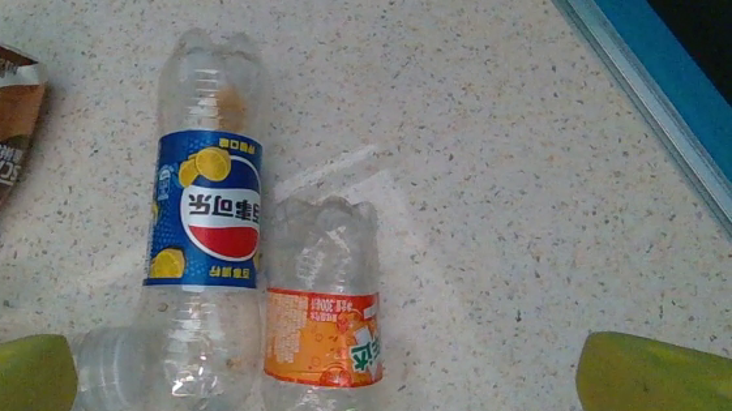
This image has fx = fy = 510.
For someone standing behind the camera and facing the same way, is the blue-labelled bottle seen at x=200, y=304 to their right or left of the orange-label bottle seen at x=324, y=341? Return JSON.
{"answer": "left"}
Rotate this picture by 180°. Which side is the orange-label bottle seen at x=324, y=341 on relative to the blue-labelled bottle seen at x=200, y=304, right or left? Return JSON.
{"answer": "left"}
